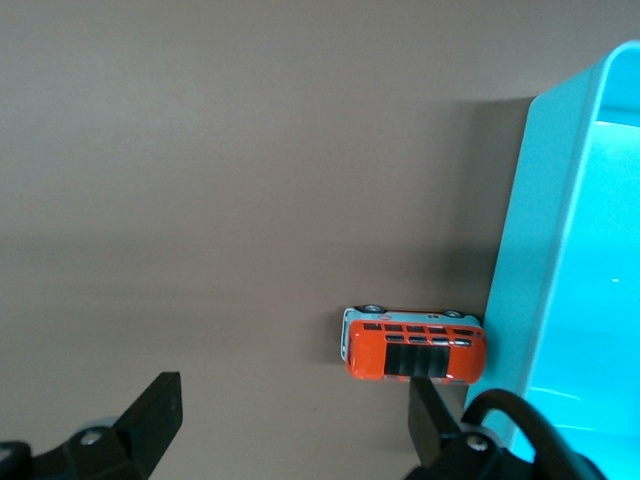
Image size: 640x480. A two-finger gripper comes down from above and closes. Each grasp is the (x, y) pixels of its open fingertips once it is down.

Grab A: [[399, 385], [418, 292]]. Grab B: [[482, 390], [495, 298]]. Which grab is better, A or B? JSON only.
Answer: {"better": "A", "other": "slips"}

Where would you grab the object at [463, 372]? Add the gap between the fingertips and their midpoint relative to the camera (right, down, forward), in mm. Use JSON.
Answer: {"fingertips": [[397, 385], [422, 292]], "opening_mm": 89, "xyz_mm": [76, 86, 336]}

